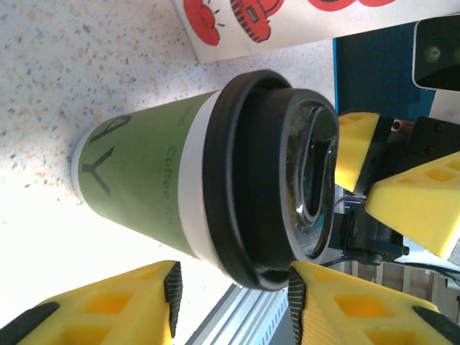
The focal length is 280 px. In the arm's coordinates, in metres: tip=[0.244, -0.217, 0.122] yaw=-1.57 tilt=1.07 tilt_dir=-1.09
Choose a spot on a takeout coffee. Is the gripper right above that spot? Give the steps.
Takeout coffee: at (144, 187)
Going straight down, the gripper lands at: (233, 274)
Offset right in the picture: about -0.005 m
Offset up in the picture: about 0.028 m
Picture right, in the arm's axes = (cos(yaw), sin(yaw)) = (cos(-1.57), sin(-1.57)) = (0.001, -1.000)
Picture up, in the arm's axes = (-sin(yaw), cos(yaw)) = (1.000, 0.001)
Move = offset right * picture right + offset up * picture up = -0.005 * (0.001, -1.000) + 0.028 * (1.000, 0.001) = (0.028, 0.005) m
Target = tip + move = (0.244, -0.217) + (0.028, 0.005) = (0.272, -0.212) m
Length of the move = sqrt(0.028^2 + 0.005^2) = 0.028 m
Lined up (within 0.02 m)? 0.028 >= 0.02, so no
